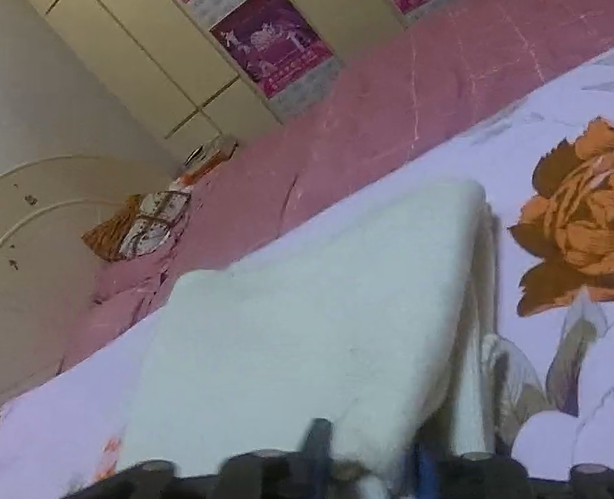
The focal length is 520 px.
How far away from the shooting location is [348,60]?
235.8cm

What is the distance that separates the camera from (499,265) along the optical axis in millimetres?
210

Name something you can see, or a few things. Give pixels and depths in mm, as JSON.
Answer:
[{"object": "cream wardrobe", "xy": [164, 14], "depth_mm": 2265}]

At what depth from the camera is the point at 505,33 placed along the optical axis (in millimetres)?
1177

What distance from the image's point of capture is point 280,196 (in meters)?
1.386

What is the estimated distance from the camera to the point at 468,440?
136 mm

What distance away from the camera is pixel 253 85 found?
2.463 meters

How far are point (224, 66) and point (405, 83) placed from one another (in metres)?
1.345

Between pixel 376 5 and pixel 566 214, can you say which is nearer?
pixel 566 214

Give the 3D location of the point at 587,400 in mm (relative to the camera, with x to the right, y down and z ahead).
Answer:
(87, 46, 141)

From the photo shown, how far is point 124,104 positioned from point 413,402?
2.710m

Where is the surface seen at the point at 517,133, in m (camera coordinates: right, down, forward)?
(0.116, -0.068, 0.272)

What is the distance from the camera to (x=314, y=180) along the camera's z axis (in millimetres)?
1210

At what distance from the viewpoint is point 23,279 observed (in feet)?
5.328

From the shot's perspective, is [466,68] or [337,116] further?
[337,116]

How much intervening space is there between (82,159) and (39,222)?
0.428 m

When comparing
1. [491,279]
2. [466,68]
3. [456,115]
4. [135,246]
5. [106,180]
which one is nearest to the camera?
[491,279]

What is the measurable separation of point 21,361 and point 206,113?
1537 millimetres
